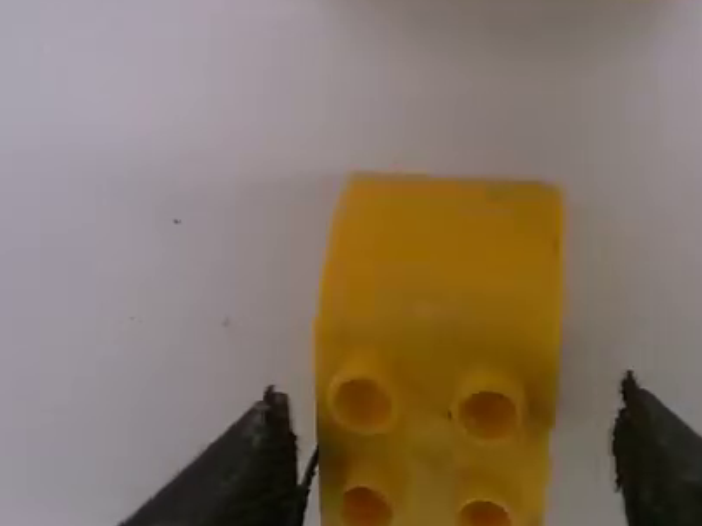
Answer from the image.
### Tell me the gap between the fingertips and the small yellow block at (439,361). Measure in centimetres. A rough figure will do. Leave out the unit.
2

